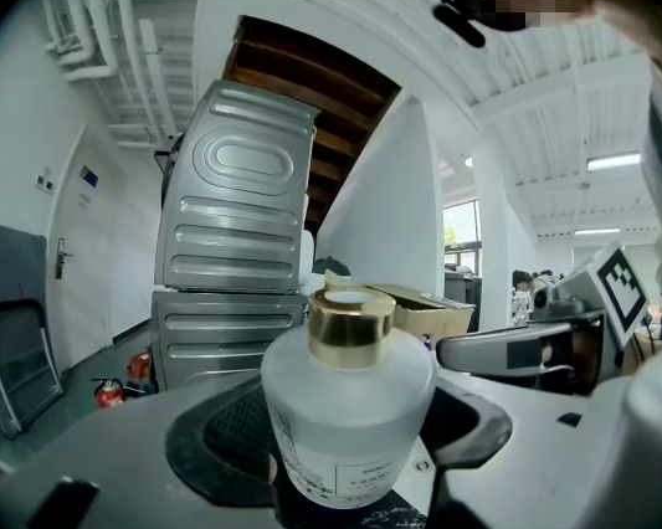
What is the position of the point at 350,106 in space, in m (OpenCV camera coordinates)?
(0.150, -1.332, 1.323)

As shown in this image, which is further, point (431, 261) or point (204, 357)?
point (431, 261)

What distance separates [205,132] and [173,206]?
0.927 ft

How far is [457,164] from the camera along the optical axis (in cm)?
355.1

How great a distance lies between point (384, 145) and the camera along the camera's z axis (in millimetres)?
1470

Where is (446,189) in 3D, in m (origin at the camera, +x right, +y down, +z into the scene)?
(3.197, -2.165, 4.586)

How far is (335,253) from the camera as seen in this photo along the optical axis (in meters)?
1.993

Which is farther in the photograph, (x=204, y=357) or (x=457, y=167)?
(x=457, y=167)

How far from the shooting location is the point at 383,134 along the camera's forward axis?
4.885 ft

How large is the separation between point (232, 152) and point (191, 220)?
0.269m

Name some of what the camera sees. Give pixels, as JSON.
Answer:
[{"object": "bottle", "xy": [348, 419]}]

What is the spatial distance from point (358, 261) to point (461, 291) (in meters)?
0.919

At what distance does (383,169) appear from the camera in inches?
57.84

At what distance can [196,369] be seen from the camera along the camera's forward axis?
1.523 feet

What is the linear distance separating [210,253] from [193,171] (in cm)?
27.2

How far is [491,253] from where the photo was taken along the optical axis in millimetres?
1321

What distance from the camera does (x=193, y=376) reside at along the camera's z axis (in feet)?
1.492

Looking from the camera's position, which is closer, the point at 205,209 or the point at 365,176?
the point at 205,209
